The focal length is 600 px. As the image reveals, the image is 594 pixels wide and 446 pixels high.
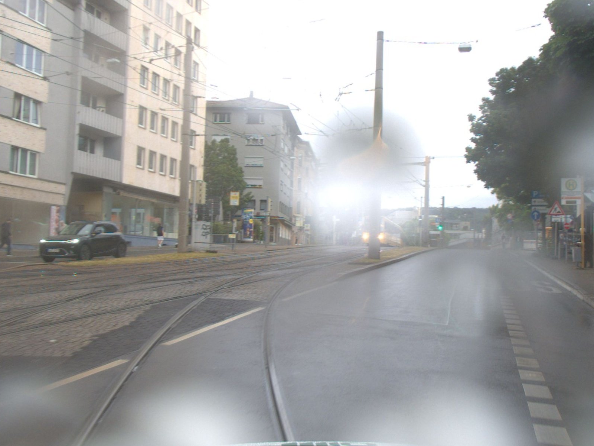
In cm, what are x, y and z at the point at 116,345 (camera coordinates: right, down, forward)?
(-220, 142, 730)

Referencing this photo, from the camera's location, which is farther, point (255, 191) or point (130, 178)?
point (255, 191)

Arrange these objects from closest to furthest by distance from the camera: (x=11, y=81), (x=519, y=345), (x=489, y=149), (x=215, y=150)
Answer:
(x=519, y=345)
(x=11, y=81)
(x=489, y=149)
(x=215, y=150)

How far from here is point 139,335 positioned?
798 centimetres

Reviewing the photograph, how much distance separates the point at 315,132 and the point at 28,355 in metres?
21.9

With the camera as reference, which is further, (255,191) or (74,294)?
(255,191)

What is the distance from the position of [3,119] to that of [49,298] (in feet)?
75.9

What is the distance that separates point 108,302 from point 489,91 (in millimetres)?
31286

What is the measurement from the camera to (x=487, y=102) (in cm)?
3579

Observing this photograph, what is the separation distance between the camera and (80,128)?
1477 inches

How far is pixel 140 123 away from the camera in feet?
138

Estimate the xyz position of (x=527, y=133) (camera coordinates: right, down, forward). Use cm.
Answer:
(1398, -514, 3628)

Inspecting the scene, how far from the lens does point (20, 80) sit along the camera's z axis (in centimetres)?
3216

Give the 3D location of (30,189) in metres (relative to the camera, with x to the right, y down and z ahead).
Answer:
(-14.72, -1.76, 33.10)

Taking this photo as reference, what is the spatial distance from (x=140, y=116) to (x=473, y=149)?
892 inches

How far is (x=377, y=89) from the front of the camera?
88.7 ft

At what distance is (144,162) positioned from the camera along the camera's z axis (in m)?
42.9

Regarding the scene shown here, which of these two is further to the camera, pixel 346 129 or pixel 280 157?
pixel 280 157

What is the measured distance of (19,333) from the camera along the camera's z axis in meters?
8.07

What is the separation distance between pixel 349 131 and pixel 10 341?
70.5 feet

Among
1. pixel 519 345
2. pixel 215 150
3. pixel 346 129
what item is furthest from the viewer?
pixel 215 150

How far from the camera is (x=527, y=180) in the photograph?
36574mm

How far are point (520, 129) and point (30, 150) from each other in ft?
88.3
